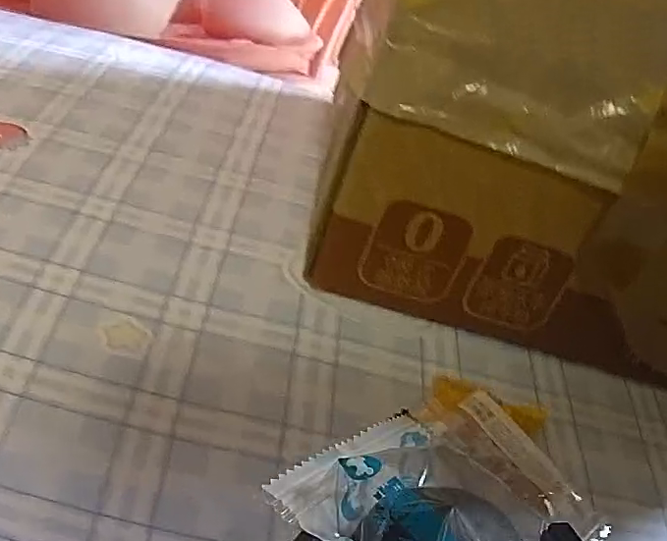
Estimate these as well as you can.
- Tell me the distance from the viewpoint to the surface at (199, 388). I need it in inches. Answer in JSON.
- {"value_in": 10}
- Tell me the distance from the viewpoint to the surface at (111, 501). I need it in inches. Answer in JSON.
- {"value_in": 8}
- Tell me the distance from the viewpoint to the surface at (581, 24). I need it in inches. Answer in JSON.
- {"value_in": 9}
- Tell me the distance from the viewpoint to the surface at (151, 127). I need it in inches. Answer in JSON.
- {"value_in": 15}
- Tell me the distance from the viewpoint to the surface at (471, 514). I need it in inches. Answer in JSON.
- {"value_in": 5}
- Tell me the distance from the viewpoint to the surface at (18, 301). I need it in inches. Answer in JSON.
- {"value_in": 10}
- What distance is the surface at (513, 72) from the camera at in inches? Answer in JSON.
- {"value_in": 9}
